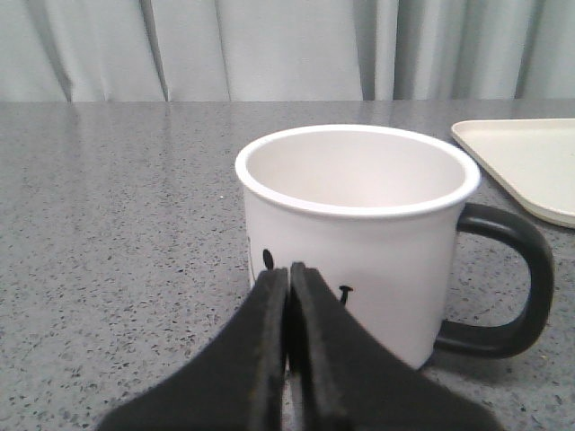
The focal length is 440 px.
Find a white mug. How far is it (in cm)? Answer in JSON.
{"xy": [354, 229], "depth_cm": 14.0}
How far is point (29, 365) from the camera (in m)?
0.196
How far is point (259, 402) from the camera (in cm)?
6.0
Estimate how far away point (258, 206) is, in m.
0.156
